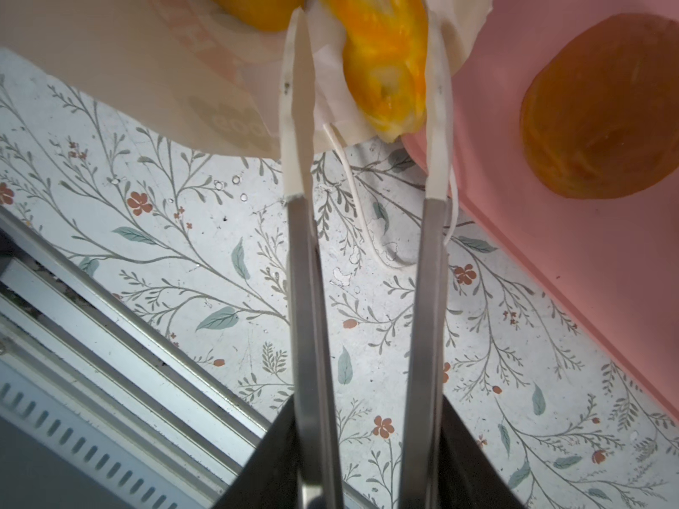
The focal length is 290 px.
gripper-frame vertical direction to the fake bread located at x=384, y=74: up
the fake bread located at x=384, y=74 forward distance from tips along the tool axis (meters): 0.095
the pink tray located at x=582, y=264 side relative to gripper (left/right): right
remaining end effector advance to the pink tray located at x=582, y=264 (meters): 0.114
